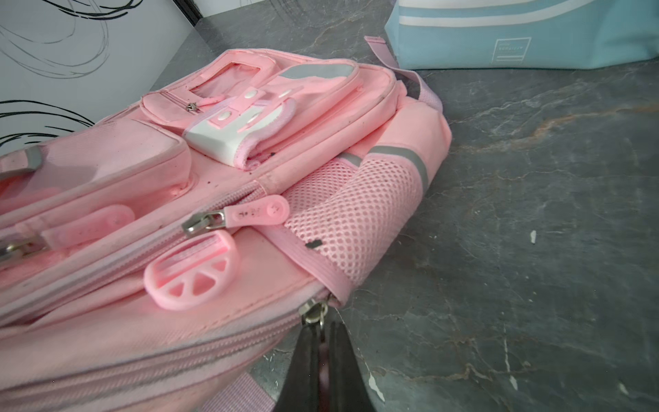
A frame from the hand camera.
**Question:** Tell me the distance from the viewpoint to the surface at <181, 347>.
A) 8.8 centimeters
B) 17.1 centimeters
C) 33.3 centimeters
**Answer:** A

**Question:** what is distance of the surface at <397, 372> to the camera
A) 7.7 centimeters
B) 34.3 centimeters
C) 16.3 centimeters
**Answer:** C

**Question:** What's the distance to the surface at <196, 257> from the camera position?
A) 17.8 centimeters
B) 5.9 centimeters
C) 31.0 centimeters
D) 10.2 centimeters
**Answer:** D

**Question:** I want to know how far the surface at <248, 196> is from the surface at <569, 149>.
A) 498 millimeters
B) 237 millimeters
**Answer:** B

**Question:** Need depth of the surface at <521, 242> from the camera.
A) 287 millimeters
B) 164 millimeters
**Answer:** B

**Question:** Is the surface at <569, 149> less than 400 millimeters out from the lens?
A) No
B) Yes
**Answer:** B

